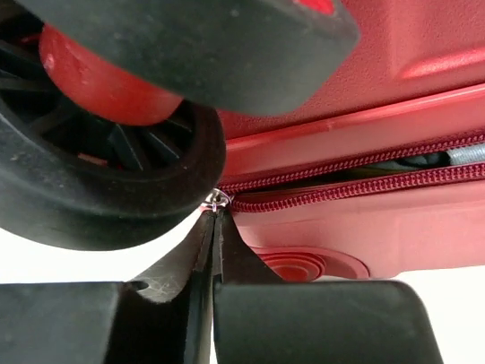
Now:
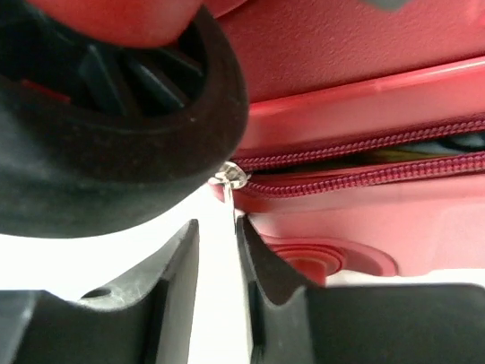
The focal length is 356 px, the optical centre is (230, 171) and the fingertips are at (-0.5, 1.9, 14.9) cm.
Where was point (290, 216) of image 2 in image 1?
[270, 228]
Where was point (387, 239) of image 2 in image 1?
[357, 246]
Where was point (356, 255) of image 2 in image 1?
[333, 262]
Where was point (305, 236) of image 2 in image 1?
[286, 245]
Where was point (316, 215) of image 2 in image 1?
[294, 227]
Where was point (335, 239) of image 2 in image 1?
[313, 247]
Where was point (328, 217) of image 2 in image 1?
[304, 228]
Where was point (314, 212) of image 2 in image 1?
[291, 224]
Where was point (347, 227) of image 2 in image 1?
[321, 236]
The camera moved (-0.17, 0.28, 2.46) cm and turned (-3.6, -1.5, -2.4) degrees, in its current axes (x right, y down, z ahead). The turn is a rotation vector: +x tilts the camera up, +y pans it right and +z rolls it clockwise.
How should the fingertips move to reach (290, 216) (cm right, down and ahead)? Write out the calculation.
Same point in image 1: (270, 228)
Lens distortion: small
Without the rotation = (270, 228) rotated by (3.6, 1.5, 2.4) degrees = (277, 207)
Disparity in x = 277 - 290 = -13 px
Pixels from centre = 277 - 230 = 47 px
Depth = (focal length * move right - pixels from centre * move ahead) / disparity = (356 * (-0.17) - 47 * 2.46) / (-13) = (-60.52 - 115.62) / (-13) = -176.14 / (-13) = 13.5 cm
Right of the camera = (x - centre x) * depth / focal length = (290 - 230) * 13.5 / 356 = 2.3 cm
Down from the camera = (y - centre y) * depth / focal length = (216 - 171) * 13.5 / 356 = 1.7 cm
From the fingertips = (right, down, depth) - fingertips = (2.3, 1.7, 13.5) - (-0.5, 1.9, 14.9) = (2.8, -0.2, -1.4) cm
Between the fingers? maybe
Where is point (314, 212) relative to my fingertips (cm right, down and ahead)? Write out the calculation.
Same point in image 1: (291, 224)
Lens distortion: small
Without the rotation = (291, 224) rotated by (3.6, 1.5, 2.4) degrees = (298, 204)
Disparity in x = 298 - 314 = -16 px
Pixels from centre = 298 - 230 = 68 px
Depth = (focal length * move right - pixels from centre * move ahead) / disparity = (356 * (-0.17) - 68 * 2.46) / (-16) = (-60.52 - 167.28) / (-16) = -227.8 / (-16) = 14.2 cm
Right of the camera = (x - centre x) * depth / focal length = (314 - 230) * 14.2 / 356 = 3.4 cm
Down from the camera = (y - centre y) * depth / focal length = (212 - 171) * 14.2 / 356 = 1.6 cm
From the fingertips = (right, down, depth) - fingertips = (3.4, 1.6, 14.2) - (-0.5, 1.9, 14.9) = (3.9, -0.3, -0.7) cm
Between the fingers? maybe
